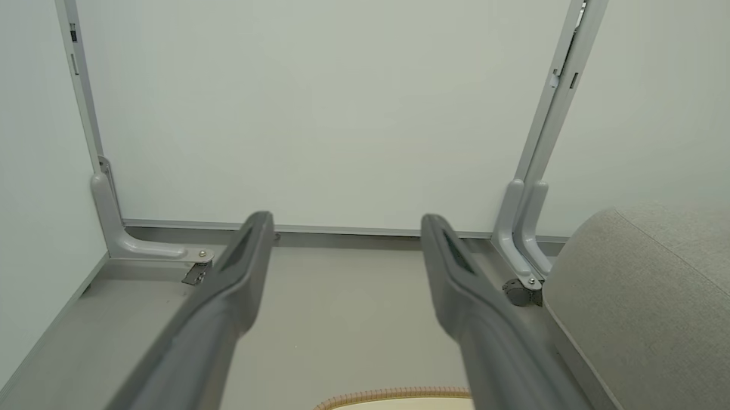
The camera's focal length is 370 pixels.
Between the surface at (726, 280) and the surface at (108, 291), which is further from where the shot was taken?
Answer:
The surface at (108, 291).
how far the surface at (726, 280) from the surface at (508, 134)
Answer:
49.5 centimeters.
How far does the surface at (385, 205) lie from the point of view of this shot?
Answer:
91.1 centimeters.
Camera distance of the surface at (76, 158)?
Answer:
59.5 centimeters.
